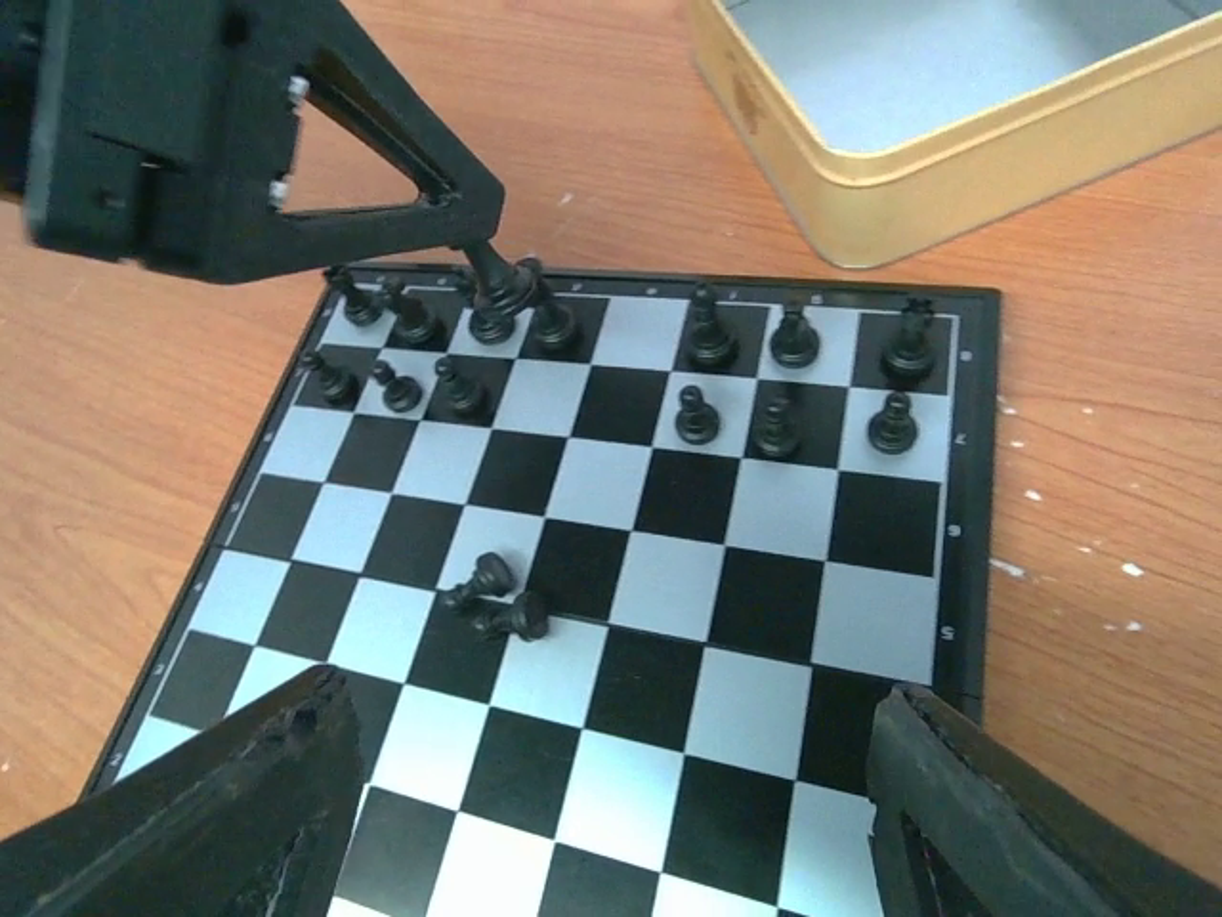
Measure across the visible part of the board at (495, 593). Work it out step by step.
Actual span ≈ 28.0 cm
Edge pixels: (187, 581), (984, 614)
Apparent span = √((984 - 187)² + (614 - 581)²) = 798 px
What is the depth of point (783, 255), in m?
0.308
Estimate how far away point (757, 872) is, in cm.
19.8
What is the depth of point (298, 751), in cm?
7.7
